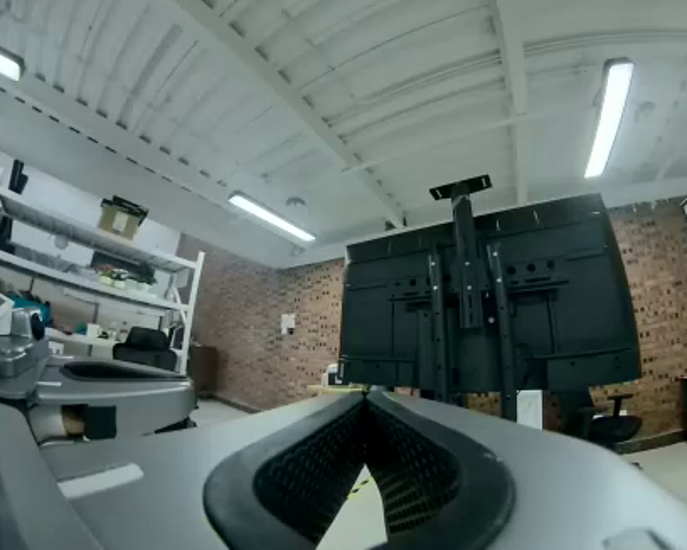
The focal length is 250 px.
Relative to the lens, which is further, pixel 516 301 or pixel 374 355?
pixel 374 355

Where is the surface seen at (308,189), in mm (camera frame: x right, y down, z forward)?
(-360, -878, 2519)

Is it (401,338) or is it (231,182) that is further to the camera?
(231,182)

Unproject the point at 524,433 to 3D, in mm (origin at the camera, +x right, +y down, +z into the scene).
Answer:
(53, 48, 58)

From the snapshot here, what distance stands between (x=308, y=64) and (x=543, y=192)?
8.684ft

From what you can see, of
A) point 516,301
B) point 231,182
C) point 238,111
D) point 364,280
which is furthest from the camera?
point 231,182

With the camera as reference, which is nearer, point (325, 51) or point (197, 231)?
point (325, 51)

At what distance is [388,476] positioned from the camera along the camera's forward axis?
0.291ft

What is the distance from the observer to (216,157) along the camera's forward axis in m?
2.37

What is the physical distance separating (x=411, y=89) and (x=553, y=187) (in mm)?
1904

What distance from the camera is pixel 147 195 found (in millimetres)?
2465

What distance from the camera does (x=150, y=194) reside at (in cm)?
248.6

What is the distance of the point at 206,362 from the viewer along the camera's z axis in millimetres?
4525

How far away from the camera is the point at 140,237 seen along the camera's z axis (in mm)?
4686

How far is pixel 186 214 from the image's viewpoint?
286.3cm

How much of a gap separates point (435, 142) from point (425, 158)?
491 mm

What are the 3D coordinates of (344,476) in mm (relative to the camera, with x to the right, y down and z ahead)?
(-1, 84, 90)

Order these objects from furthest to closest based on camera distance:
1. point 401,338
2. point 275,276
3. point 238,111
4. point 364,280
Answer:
point 275,276, point 238,111, point 364,280, point 401,338

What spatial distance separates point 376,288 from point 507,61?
1626 millimetres

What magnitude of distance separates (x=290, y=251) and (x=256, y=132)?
7.825 feet

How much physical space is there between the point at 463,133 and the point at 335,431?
215.0cm

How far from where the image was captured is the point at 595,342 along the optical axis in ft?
1.90

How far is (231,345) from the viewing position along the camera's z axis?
4.53 metres
